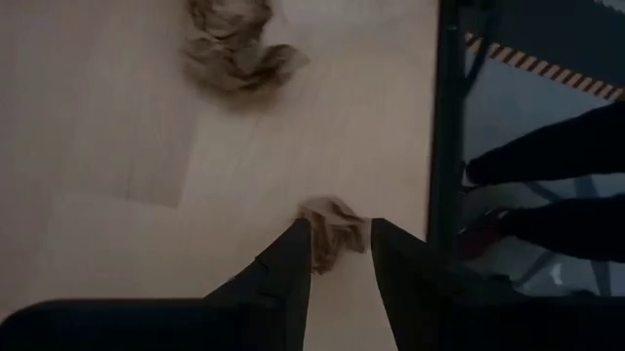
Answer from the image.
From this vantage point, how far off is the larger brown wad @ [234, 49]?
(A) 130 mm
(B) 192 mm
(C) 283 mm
A
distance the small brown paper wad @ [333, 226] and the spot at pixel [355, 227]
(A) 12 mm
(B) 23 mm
A
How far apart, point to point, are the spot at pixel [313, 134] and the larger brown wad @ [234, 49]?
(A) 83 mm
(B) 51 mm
B
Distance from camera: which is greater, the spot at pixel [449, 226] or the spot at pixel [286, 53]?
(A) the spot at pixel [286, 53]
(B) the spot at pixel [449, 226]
B
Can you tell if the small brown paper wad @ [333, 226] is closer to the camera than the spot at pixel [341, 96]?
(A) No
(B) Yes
B
